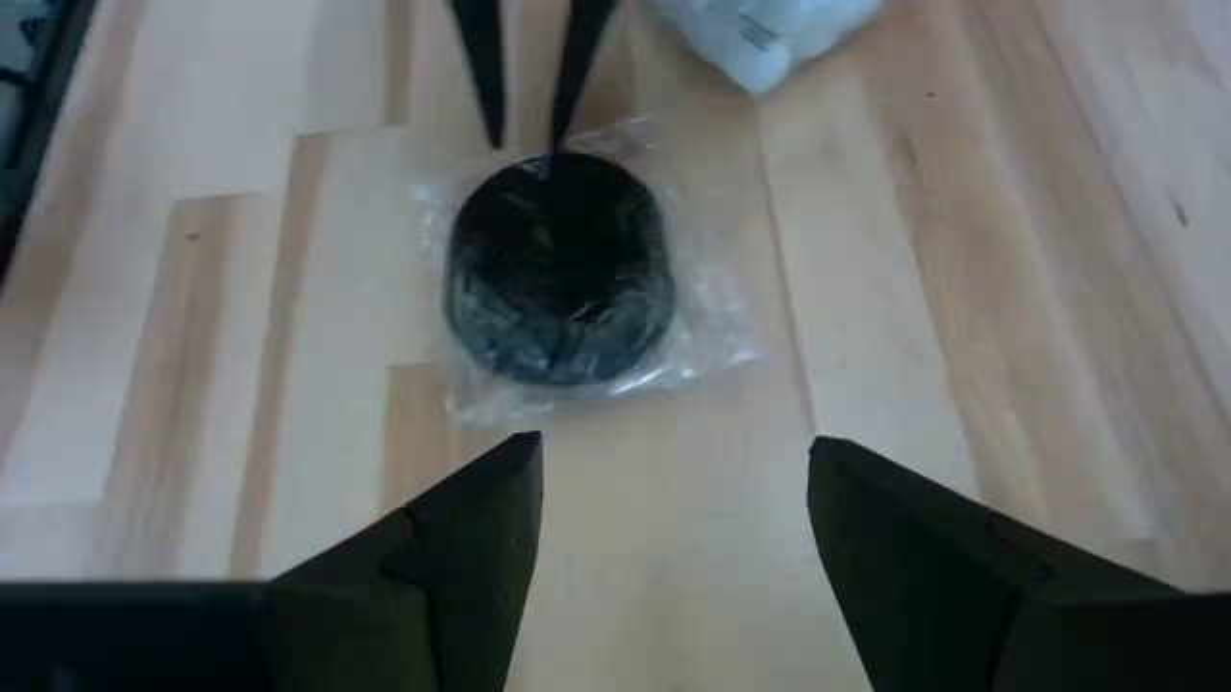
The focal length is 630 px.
Query: In this image, is the black disc narrower than 0.04 m? True or false?
Result: False.
Query: Please tell me the depth of the black disc as seen from the camera. In m, please. Just the number.
Result: 0.205
